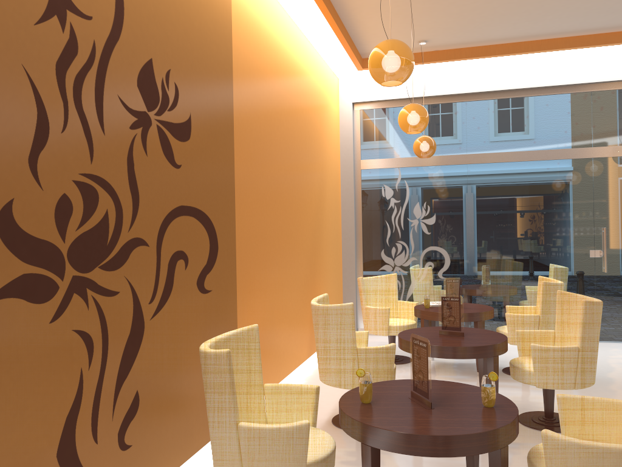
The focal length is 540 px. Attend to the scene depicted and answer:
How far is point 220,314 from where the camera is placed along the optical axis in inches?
156

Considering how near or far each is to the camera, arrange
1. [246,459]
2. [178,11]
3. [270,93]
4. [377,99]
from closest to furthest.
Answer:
[246,459]
[178,11]
[270,93]
[377,99]

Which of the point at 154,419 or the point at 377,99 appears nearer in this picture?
the point at 154,419

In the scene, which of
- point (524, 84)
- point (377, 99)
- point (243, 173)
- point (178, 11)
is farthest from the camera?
point (377, 99)

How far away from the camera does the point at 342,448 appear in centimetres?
385

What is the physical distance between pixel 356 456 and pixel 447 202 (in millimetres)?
4849

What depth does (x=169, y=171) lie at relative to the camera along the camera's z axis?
3299mm

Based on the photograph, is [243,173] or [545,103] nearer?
[243,173]

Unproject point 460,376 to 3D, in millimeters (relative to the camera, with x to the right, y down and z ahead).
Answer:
(1591, 1513, 5722)

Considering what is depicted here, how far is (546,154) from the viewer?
745 cm

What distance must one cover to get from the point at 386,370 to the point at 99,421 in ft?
7.19

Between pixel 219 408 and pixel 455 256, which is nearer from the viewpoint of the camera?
pixel 219 408

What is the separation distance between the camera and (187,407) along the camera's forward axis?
11.4ft

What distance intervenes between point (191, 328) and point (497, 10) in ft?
16.1

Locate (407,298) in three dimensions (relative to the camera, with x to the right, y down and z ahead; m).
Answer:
(1.43, 0.97, 7.97)

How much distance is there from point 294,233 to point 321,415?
78.9 inches

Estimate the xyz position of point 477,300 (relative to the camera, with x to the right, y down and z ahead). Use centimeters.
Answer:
(239, 95, 771)

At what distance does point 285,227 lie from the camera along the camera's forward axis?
5.49 metres

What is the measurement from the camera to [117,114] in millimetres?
2806

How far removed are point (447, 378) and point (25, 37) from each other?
16.0 ft

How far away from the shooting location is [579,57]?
727 centimetres

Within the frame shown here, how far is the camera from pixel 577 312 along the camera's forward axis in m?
4.44

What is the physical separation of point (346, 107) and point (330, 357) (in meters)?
4.90
